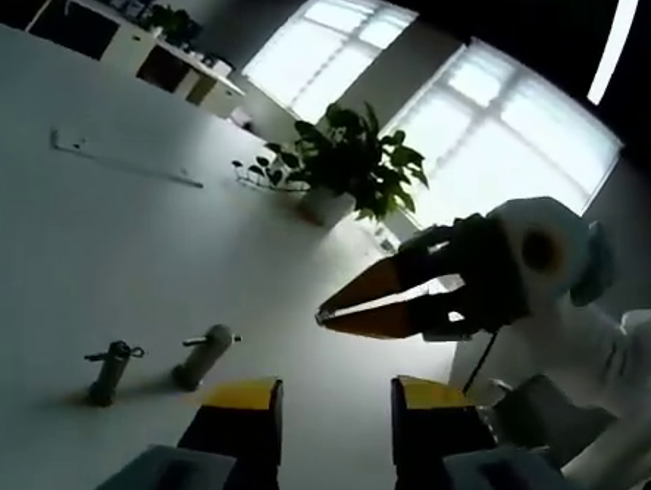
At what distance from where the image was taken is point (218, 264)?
38.9 cm

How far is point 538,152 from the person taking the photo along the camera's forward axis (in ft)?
6.847

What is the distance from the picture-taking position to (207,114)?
1.030m

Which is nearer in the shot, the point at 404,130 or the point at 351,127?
the point at 351,127

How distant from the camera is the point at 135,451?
142 mm

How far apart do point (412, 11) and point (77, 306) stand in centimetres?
373.8

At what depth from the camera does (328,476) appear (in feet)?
0.763

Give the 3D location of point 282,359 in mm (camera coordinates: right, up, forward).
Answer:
(-48, -129, 333)

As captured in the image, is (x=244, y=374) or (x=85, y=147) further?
(x=85, y=147)

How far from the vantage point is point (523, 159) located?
214.9 centimetres

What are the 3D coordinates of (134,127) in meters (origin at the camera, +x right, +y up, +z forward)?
(-0.378, 0.231, 0.502)

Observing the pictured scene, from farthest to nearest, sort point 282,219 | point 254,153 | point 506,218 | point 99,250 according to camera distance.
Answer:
point 254,153, point 282,219, point 99,250, point 506,218

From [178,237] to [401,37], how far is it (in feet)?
10.699

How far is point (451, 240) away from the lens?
196mm

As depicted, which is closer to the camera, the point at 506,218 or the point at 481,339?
the point at 506,218

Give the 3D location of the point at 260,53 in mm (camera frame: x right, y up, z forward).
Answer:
(-898, 2621, 3652)

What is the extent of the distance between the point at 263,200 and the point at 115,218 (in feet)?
1.423

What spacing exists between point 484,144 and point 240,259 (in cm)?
253.8

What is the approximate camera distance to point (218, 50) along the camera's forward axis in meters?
4.075

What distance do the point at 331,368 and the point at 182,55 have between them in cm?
323.2

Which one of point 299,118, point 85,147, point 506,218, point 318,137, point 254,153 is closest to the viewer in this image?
point 506,218

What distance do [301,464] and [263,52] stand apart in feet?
14.827

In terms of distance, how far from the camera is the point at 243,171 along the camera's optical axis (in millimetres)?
773
